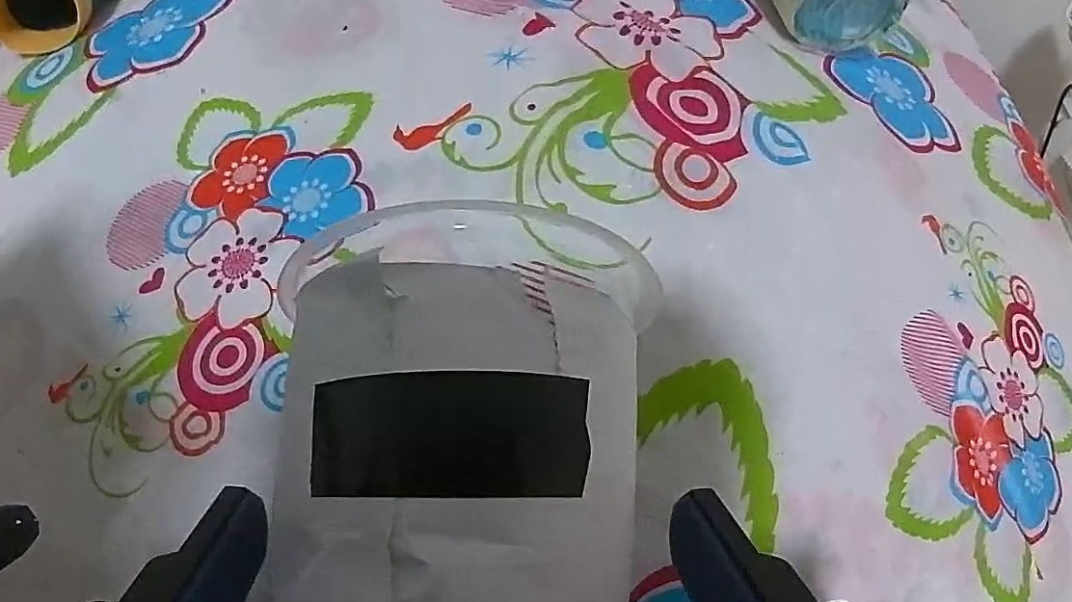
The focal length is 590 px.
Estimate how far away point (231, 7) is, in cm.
24.1
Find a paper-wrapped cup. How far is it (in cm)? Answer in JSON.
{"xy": [463, 452], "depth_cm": 7.9}
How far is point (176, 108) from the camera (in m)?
0.207
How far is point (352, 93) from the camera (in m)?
0.204
